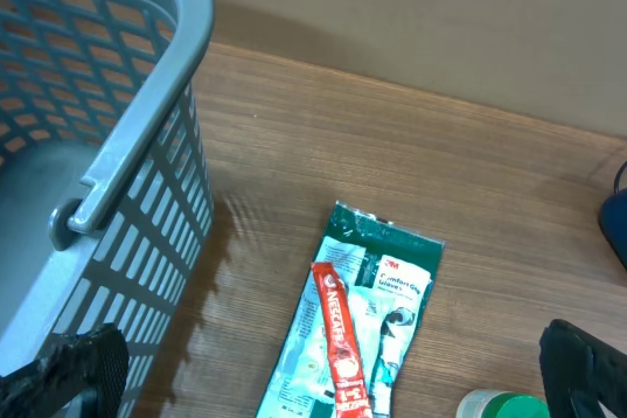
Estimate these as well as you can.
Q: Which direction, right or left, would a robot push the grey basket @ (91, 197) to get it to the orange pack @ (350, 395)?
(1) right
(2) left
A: 1
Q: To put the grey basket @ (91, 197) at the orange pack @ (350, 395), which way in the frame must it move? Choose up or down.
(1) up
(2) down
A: 2
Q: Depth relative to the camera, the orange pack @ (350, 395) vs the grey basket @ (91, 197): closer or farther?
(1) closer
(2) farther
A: 2
